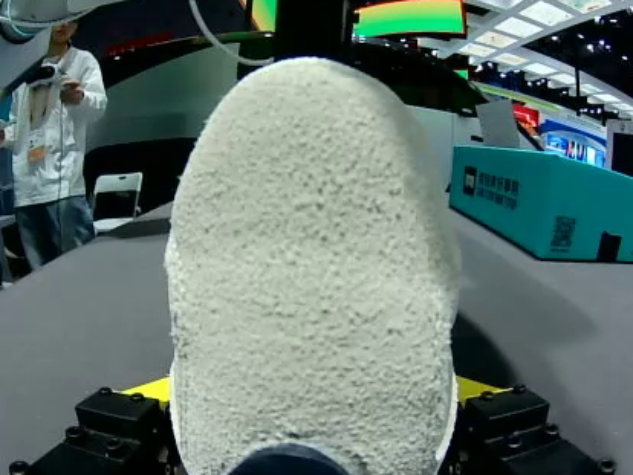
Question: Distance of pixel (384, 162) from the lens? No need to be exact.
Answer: about 7 cm

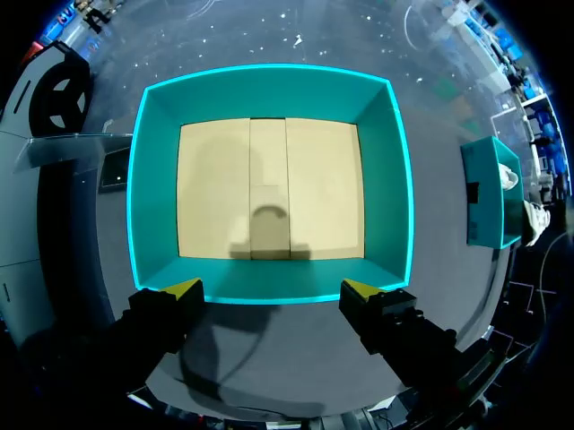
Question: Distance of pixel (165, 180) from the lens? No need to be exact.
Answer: about 29 cm

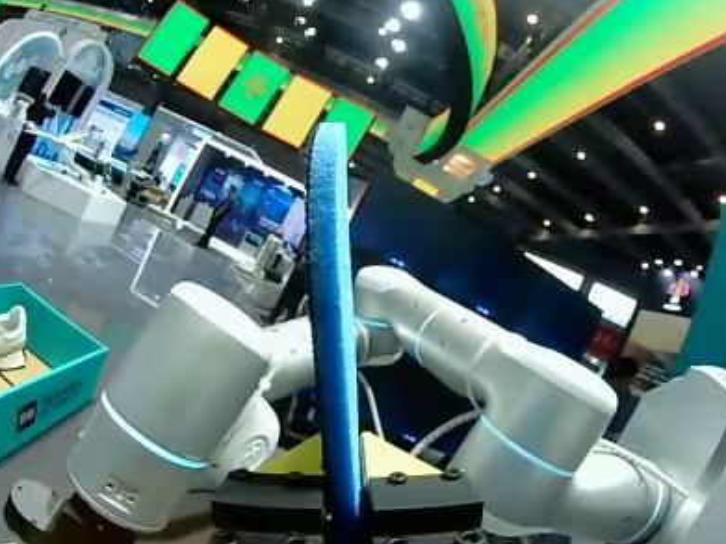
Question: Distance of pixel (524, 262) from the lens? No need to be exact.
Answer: about 231 cm

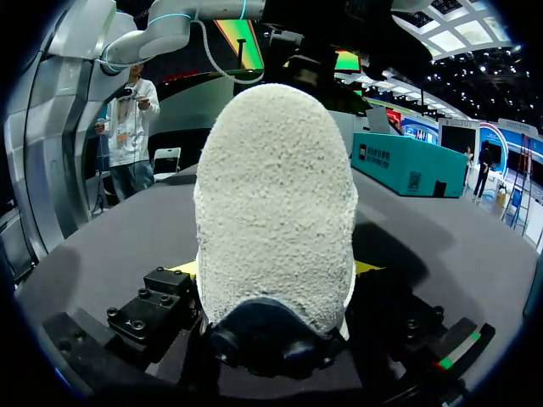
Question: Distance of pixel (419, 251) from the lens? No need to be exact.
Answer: about 16 cm

